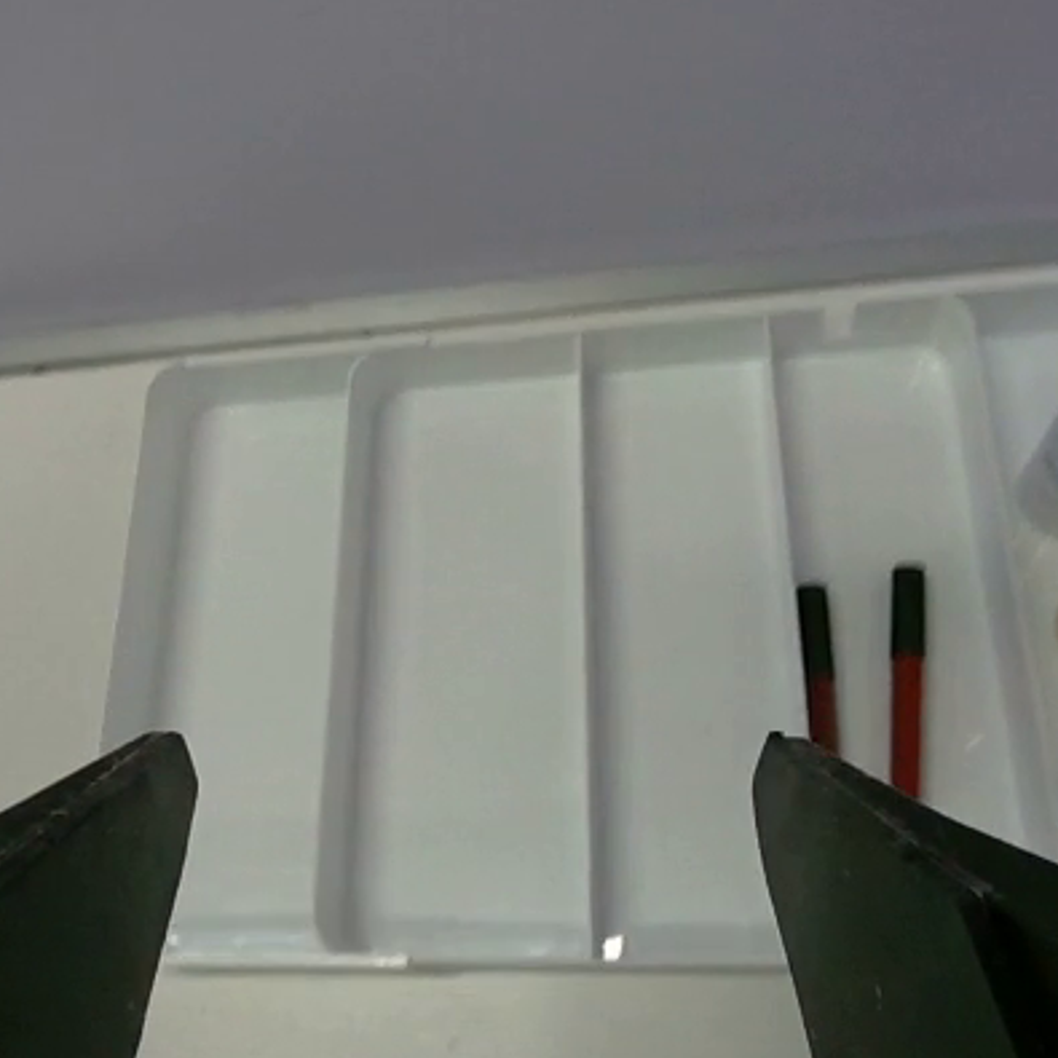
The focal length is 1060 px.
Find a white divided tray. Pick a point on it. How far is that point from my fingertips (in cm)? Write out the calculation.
Where the fingertips would meet: at (467, 757), depth ≈ 14.9 cm
White divided tray: at (462, 625), depth ≈ 45.4 cm
Ahead = object depth − fingertip depth = 45.4 − 14.9 = 30.5 cm
Right of the fingertips ≈ -0.2 cm
Down from the fingertips ≈ -1.4 cm
Distance = √(ahead² + right² + down²) = √(30.5² + (-0.2)² + (-1.4)²) = 30.5 cm
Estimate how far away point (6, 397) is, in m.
0.551
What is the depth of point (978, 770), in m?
0.395
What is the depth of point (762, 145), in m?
0.445
